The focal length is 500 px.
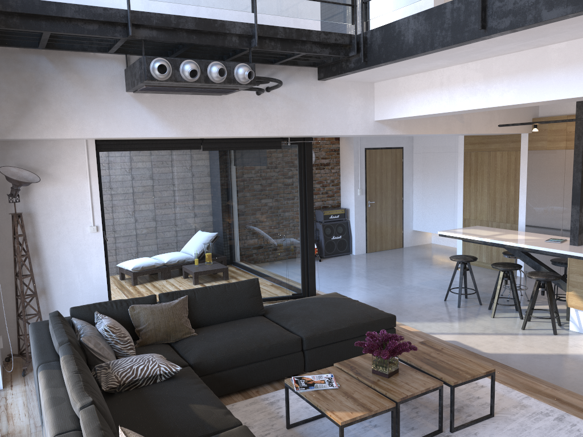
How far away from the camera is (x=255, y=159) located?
20.4 feet

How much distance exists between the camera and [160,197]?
19.7 ft

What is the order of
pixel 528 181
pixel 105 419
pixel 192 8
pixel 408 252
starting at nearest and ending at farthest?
pixel 105 419
pixel 192 8
pixel 528 181
pixel 408 252

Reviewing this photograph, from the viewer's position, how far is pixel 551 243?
595cm

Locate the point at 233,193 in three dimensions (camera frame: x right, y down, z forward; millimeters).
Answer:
(-711, -400, 6209)

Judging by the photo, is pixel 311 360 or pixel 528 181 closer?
pixel 311 360

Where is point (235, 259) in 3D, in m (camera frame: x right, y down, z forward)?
(-0.70, 0.42, 6.32)

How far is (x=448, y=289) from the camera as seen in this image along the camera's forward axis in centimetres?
684

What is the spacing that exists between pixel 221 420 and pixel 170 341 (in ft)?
4.55

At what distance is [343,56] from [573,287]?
3499mm

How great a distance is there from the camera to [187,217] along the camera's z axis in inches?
241

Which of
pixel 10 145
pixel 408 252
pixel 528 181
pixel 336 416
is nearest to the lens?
pixel 336 416

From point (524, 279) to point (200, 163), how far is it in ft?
17.4

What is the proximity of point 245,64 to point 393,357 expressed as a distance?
2779mm

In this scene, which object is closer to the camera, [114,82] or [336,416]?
[336,416]

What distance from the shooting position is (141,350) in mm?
3895

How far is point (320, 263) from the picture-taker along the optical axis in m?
9.51

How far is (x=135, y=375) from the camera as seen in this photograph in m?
3.26

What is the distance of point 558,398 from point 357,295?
3717 mm

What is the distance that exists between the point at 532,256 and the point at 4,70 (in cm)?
606

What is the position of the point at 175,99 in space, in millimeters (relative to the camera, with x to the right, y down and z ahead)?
(-1133, -1230, 4911)

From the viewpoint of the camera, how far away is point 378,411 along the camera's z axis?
2.95 m
